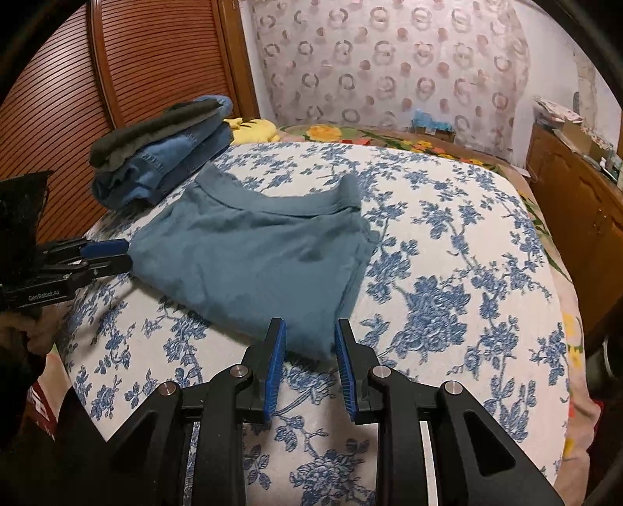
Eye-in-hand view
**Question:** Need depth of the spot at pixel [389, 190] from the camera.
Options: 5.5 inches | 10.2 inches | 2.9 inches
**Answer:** 10.2 inches

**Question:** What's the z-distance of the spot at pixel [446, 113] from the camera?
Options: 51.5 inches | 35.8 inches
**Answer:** 51.5 inches

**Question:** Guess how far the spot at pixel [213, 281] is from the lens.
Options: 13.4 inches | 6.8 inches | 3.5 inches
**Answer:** 6.8 inches

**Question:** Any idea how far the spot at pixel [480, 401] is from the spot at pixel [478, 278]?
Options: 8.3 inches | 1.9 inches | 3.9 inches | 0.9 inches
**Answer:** 3.9 inches

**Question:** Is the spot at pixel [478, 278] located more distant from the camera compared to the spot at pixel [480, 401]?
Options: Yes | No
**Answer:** Yes

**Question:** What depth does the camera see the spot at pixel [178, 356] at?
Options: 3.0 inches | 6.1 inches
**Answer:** 6.1 inches

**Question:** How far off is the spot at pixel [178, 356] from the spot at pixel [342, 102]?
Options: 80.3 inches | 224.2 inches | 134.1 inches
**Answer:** 80.3 inches

